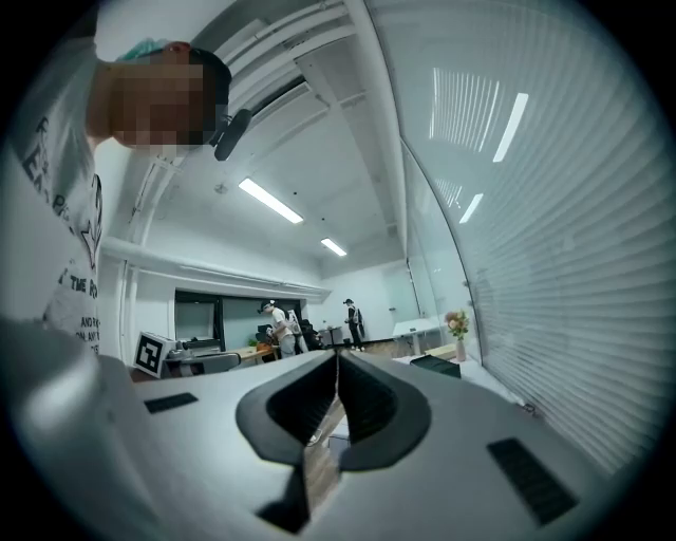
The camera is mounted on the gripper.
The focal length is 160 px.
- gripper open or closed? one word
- Closed
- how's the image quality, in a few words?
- Strong fisheye distortion, dark corners, cool tint, a bit soft
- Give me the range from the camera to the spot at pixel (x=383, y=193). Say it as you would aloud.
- Three hundred thirty-two centimetres.
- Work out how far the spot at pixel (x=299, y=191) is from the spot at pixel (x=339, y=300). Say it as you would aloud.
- Three hundred eighty-six centimetres.
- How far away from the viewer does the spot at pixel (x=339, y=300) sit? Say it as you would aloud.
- Five hundred sixty-four centimetres.
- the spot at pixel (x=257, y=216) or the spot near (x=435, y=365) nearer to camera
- The spot near (x=435, y=365).
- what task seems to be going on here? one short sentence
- No clear manipulation task is visible; a person is just standing close to the gripper in an office-like room.
